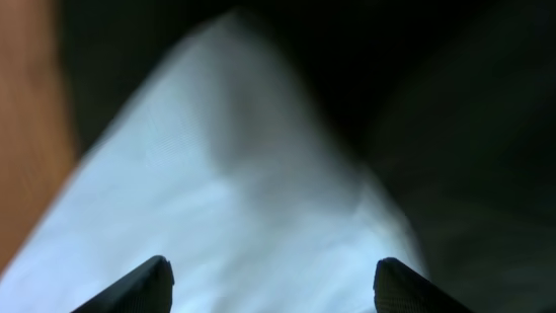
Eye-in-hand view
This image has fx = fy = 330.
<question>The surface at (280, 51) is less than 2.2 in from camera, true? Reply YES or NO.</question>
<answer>NO</answer>
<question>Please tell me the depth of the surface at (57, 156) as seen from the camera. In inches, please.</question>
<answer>5.6 in</answer>
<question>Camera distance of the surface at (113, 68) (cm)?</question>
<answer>10.5 cm</answer>
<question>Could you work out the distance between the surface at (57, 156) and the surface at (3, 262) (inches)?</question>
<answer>6.1 in</answer>
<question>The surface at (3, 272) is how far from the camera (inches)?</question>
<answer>9.6 in</answer>
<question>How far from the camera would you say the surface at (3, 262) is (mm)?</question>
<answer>231 mm</answer>
